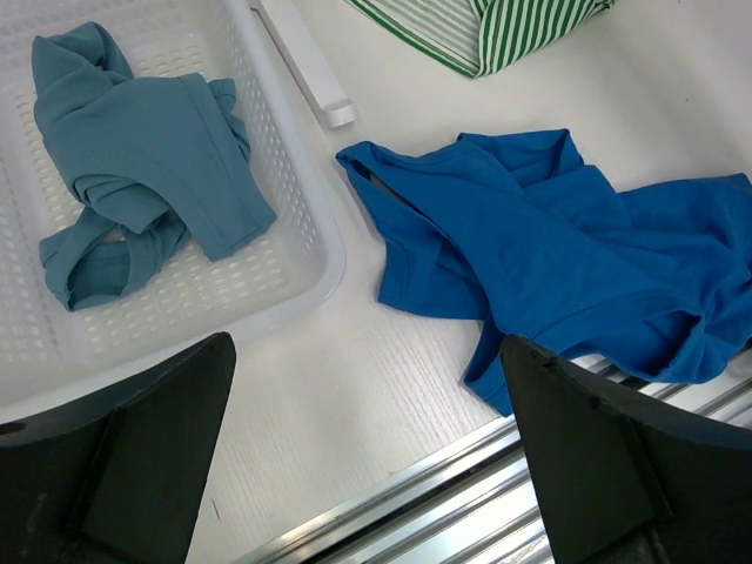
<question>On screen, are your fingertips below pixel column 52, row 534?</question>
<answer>no</answer>
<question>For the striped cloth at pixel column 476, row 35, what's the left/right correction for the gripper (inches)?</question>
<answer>right: 4.0 inches</answer>
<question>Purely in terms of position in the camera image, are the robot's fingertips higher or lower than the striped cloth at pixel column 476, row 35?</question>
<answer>lower</answer>
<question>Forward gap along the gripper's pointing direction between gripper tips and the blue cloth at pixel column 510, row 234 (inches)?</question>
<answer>7.8 inches</answer>
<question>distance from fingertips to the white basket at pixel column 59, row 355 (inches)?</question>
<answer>13.0 inches</answer>
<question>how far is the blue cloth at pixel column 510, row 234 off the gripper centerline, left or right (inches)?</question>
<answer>right: 4.4 inches</answer>
